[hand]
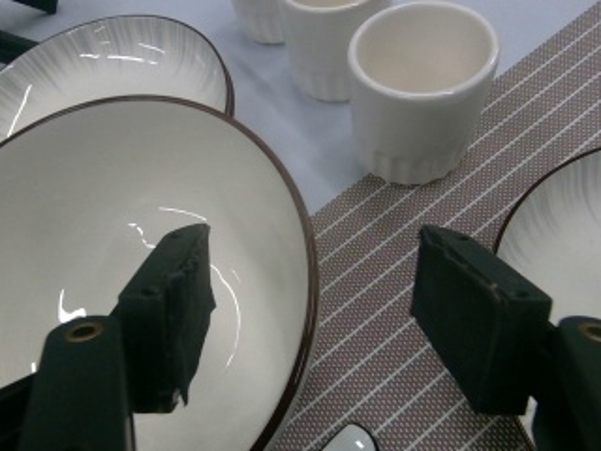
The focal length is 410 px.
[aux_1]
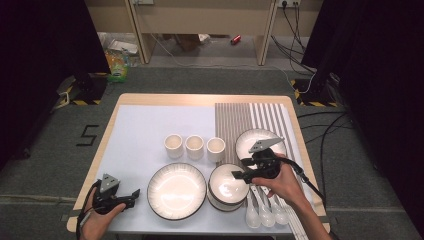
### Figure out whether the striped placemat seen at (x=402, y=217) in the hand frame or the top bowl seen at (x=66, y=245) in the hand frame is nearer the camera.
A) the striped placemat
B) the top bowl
B) the top bowl

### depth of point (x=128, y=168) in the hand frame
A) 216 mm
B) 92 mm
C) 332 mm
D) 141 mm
D) 141 mm

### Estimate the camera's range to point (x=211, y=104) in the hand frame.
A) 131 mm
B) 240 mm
B) 240 mm

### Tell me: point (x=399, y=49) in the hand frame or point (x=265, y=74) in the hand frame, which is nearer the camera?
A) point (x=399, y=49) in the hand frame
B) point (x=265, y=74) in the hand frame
A) point (x=399, y=49) in the hand frame

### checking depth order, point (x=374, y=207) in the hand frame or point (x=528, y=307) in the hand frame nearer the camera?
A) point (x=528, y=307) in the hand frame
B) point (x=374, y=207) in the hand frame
A) point (x=528, y=307) in the hand frame

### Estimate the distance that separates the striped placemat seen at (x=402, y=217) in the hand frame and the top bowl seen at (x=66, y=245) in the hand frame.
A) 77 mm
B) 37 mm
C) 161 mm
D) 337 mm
C) 161 mm

